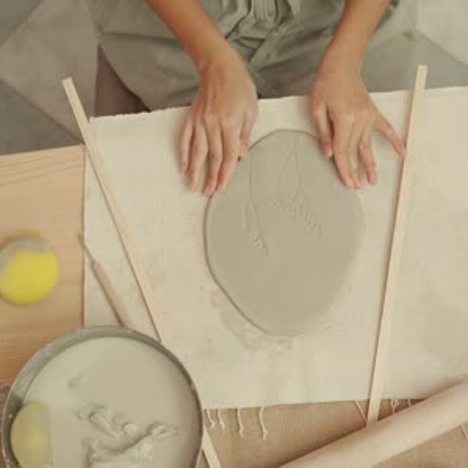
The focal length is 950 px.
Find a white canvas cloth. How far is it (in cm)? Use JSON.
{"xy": [338, 352], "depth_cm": 120.1}
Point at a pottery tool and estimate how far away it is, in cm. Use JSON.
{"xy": [395, 251], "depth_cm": 122.6}
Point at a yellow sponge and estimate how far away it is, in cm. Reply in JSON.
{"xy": [25, 271], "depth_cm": 118.7}
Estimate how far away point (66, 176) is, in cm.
126.4
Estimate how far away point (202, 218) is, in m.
1.253
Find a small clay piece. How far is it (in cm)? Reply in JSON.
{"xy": [284, 234], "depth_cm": 123.6}
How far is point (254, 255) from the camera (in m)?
1.227
